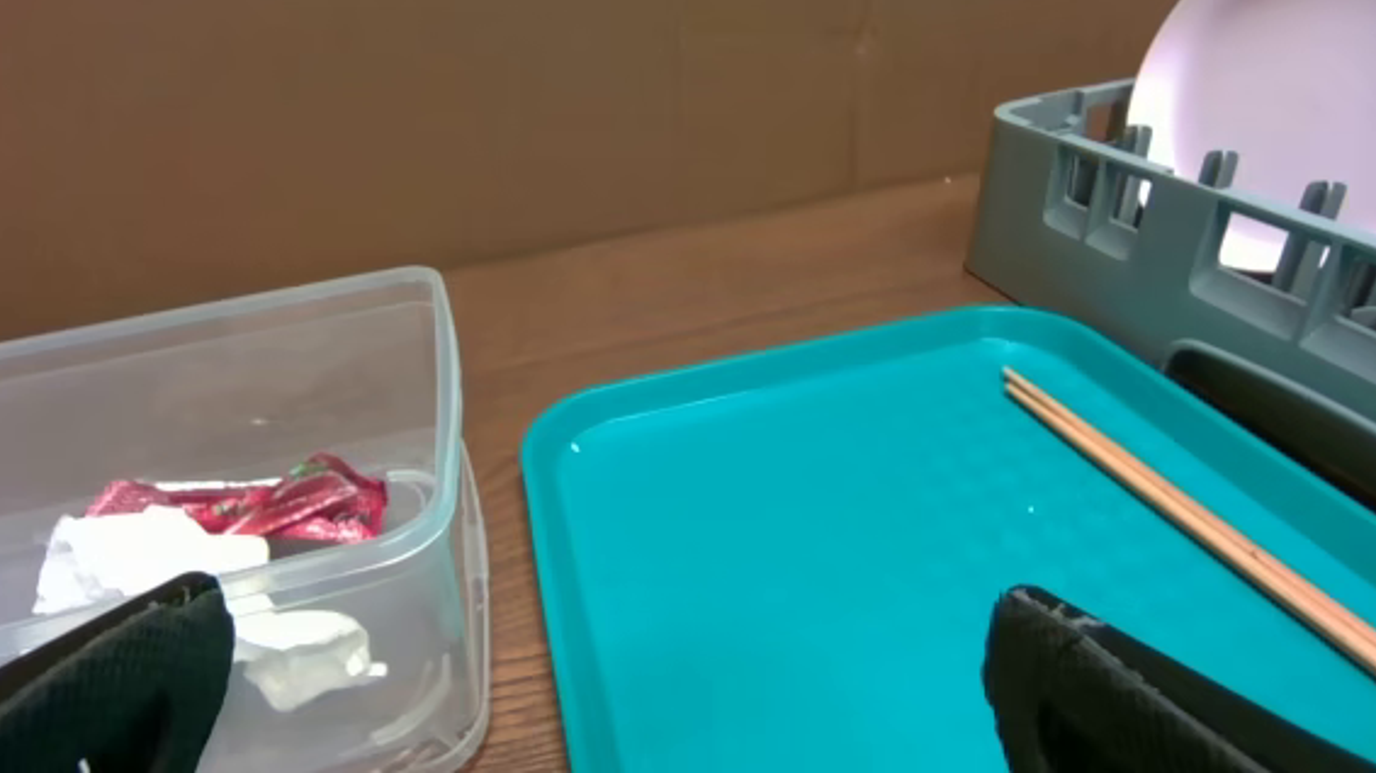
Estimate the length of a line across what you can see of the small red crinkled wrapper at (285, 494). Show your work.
Real span: about 10.9 cm
Endpoints: (112, 481), (384, 502)
Apparent span = sqrt((384 - 112)^2 + (502 - 481)^2) = 273 px
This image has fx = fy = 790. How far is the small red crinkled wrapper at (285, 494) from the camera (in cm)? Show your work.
Distance = focal length * real span / apparent span = 790 * 10.9 / 273 = 31.5 cm
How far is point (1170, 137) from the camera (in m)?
0.447
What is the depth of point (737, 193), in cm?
62.5
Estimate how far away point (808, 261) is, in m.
0.550
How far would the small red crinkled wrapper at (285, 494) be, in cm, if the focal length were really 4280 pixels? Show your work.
Distance = focal length * real span / apparent span = 4280 * 10.9 / 273 = 170.9 cm
